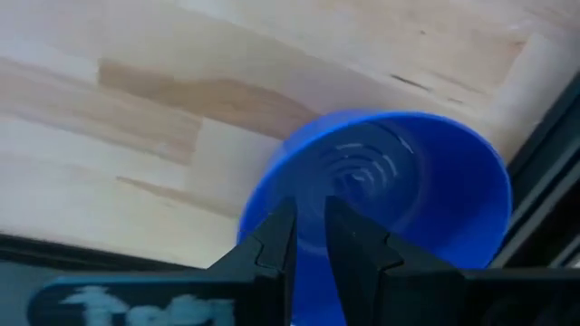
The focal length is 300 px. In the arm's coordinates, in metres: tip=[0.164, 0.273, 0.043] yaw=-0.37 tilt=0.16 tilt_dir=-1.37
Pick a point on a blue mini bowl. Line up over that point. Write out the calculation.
Blue mini bowl: at (399, 190)
Going straight down, the gripper lands at: (303, 159)
Offset right in the picture ≈ 0.053 m
Offset up in the picture ≈ -0.019 m
Picture right, in the arm's axes = (cos(yaw), sin(yaw)) = (cos(-0.37), sin(-0.37)) = (0.932, -0.362)
Picture up, in the arm's axes = (-sin(yaw), cos(yaw)) = (0.362, 0.932)
Move = offset right * picture right + offset up * picture up = 0.053 * (0.932, -0.362) + (-0.019) * (0.362, 0.932) = (0.043, -0.037) m
Goal = tip + move = (0.164, 0.273) + (0.043, -0.037) = (0.207, 0.236) m
Distance to move = sqrt(0.043^2 + (-0.037)^2) = 0.057 m
Lined up to begin with (within 0.02 m)? 0.057 >= 0.02, so no
